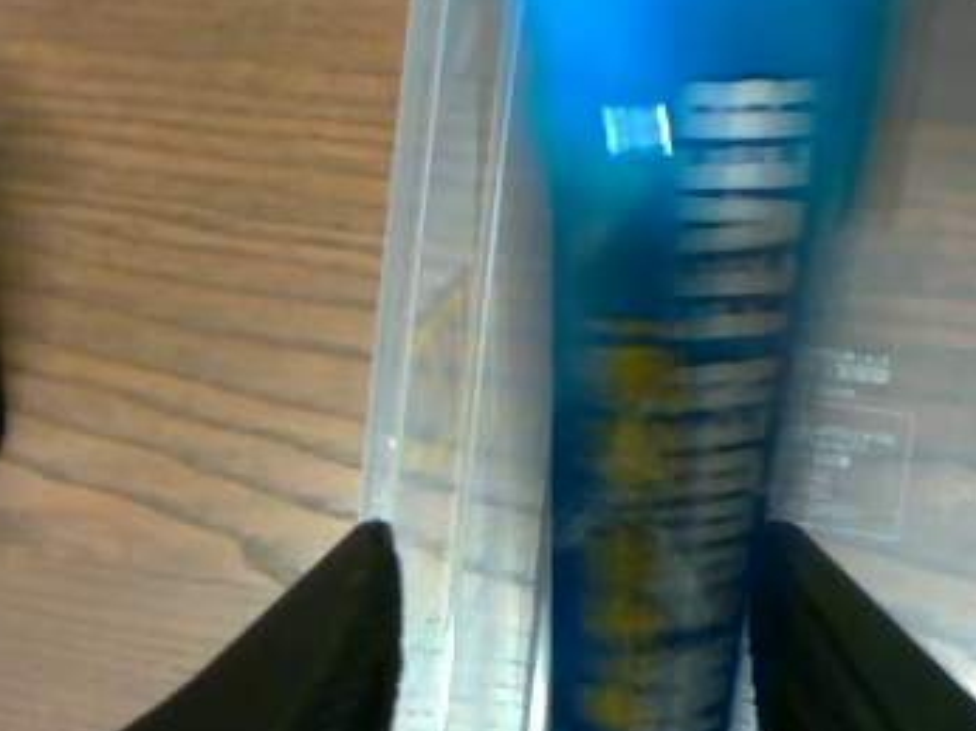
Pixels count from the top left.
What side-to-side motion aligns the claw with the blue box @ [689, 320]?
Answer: right 0.4 in
